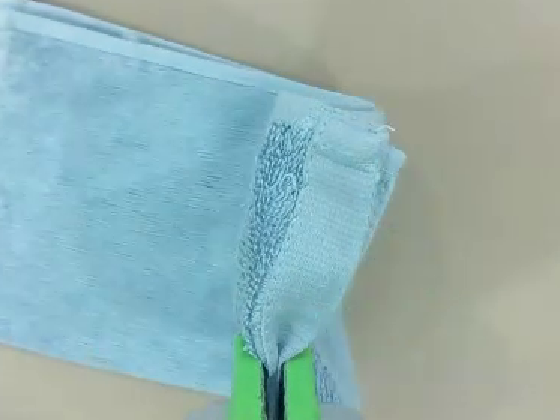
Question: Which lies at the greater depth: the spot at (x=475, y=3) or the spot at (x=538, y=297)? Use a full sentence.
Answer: Comparing the spot at (x=475, y=3) with the spot at (x=538, y=297), the object at greater depth is the spot at (x=538, y=297).

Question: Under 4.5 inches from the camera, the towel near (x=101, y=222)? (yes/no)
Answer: no

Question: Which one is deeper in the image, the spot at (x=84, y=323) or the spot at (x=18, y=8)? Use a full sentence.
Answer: Of the pair the spot at (x=18, y=8) and the spot at (x=84, y=323), the one farther out is the spot at (x=84, y=323).

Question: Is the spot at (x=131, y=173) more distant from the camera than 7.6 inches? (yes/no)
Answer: yes

